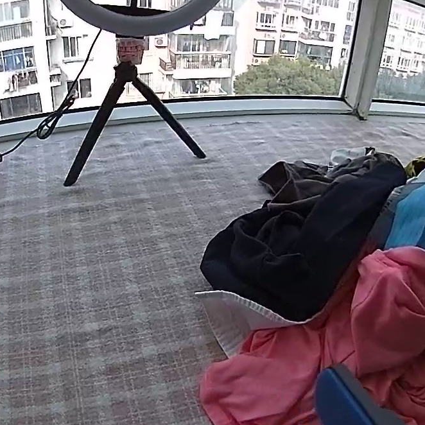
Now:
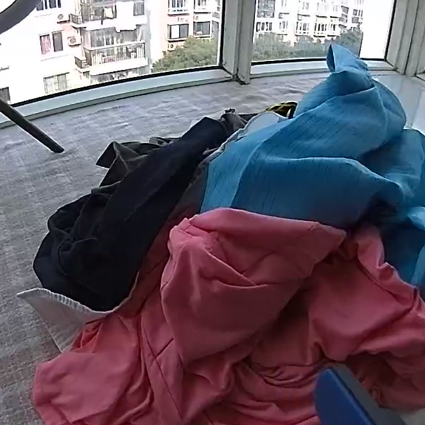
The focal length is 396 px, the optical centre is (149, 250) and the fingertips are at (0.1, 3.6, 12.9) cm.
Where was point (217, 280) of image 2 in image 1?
[405, 307]
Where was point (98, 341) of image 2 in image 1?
[273, 347]
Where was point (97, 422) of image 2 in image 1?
[268, 423]
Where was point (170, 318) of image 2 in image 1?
[356, 335]
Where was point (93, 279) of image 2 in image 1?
[288, 290]
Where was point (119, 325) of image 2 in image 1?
[300, 335]
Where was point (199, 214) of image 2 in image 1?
[391, 248]
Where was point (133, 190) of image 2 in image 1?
[328, 215]
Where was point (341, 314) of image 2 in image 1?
out of view
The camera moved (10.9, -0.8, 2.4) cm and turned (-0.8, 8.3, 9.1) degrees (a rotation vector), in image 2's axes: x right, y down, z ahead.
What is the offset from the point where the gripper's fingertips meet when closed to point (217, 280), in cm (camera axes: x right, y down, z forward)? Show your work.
Same point in image 1: (405, 307)
Lens distortion: too large to triangulate
Depth ~ 23.8 cm
Right of the camera = (x - centre x) * depth / focal length = (217 - 149) * 23.8 / 396 = 4.1 cm
Down from the camera = (y - centre y) * depth / focal length = (280 - 250) * 23.8 / 396 = 1.8 cm
From the fingertips = (right, down, depth) - fingertips = (4.1, 1.8, 23.8) - (0.1, 3.6, 12.9) = (4.0, -1.8, 10.9) cm
Between the fingers? no
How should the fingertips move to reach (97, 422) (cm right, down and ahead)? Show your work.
Same point in image 1: (268, 423)
Lens distortion: too large to triangulate
Depth ~ 26.5 cm
Right of the camera ~ -3.8 cm
Down from the camera ~ 12.4 cm
From the fingertips = (right, down, depth) - fingertips = (-3.8, 12.4, 26.5) - (0.1, 3.6, 12.9) = (-3.9, 8.8, 13.6) cm
Between the fingers? no
